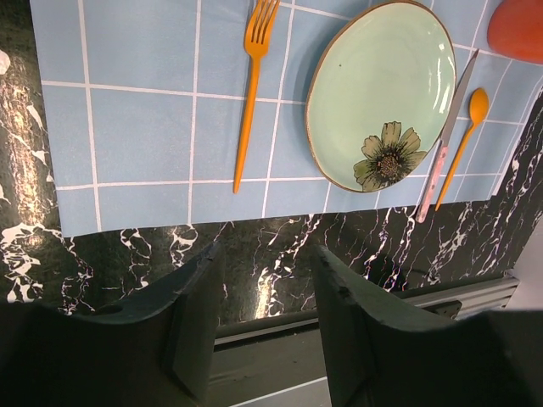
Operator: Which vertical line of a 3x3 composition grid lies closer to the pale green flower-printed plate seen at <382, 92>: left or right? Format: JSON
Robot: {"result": "right"}
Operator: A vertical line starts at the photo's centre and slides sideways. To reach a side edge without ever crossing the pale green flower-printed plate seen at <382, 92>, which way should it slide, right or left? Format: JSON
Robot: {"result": "left"}
